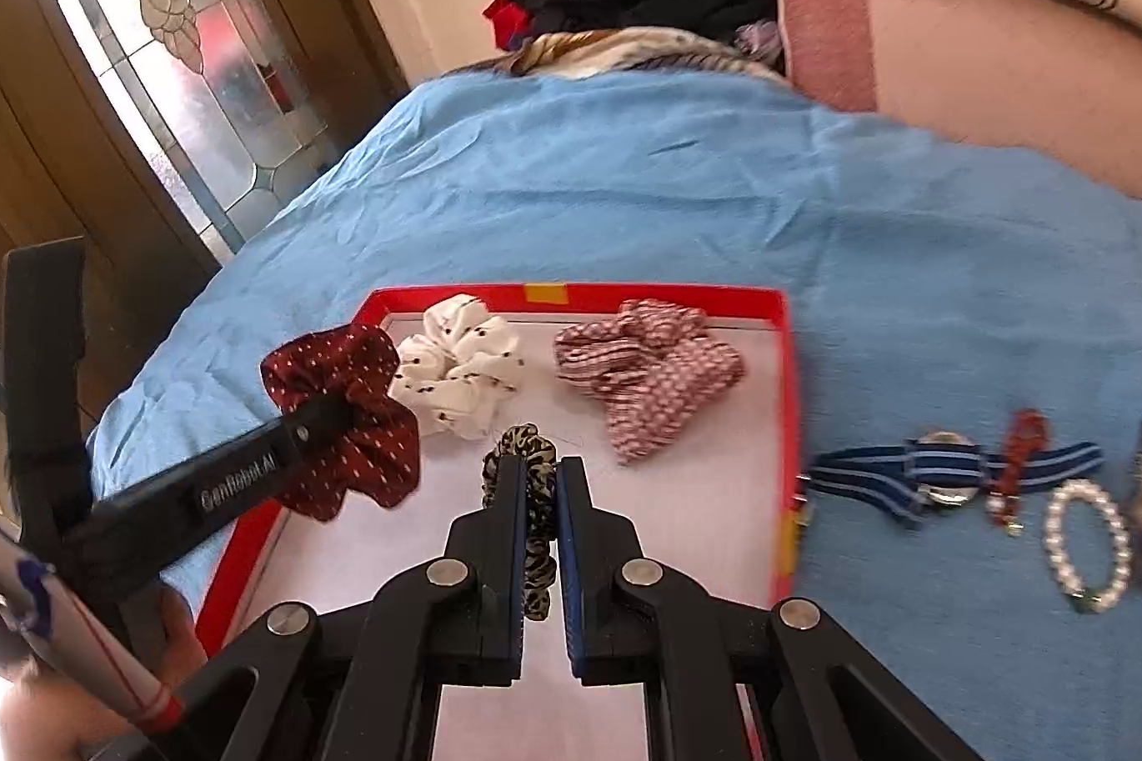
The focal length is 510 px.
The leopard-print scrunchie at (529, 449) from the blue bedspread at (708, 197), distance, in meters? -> Best guess: 0.299 meters.
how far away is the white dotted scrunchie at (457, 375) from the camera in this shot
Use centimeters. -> Somewhere near 26.0 centimeters.
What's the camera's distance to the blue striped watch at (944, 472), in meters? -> Around 0.171 meters.
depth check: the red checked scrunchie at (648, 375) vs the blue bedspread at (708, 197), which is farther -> It would be the blue bedspread.
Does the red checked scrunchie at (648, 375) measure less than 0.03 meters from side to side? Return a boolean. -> False
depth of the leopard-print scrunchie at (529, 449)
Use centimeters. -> Around 12.7 centimeters.
